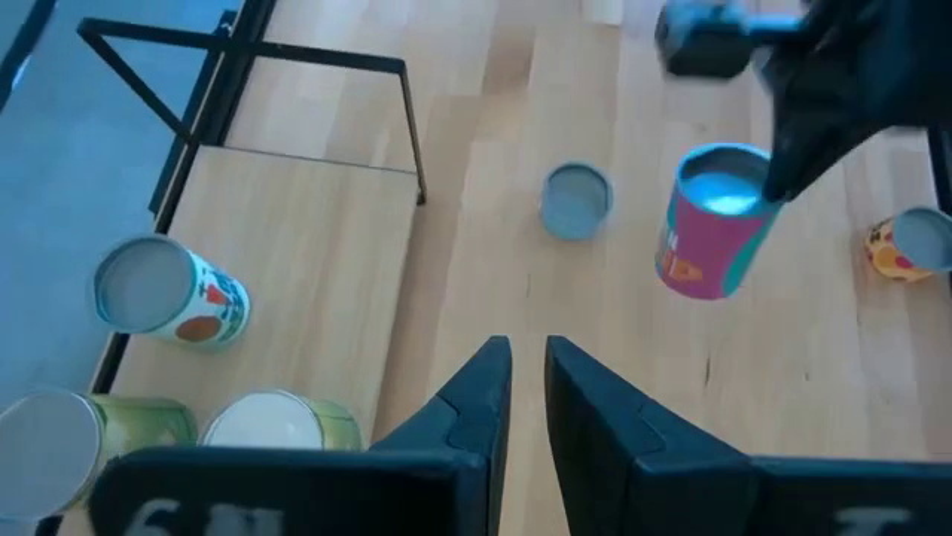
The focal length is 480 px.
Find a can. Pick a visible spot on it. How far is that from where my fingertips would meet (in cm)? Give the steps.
Where the fingertips would meet: pixel (525, 357), depth ≈ 11.0 cm
Can: pixel (167, 297), depth ≈ 30.0 cm
Ahead = object depth − fingertip depth = 30.0 − 11.0 = 19.0 cm
Right of the fingertips ≈ -20.6 cm
Down from the fingertips ≈ -0.4 cm
Straight-line distance = √(ahead² + right² + down²) = √(19.0² + (-20.6)² + (-0.4)²) = 28.0 cm
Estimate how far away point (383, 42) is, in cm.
52.0
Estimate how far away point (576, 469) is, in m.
0.080
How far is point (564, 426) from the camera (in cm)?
8.6
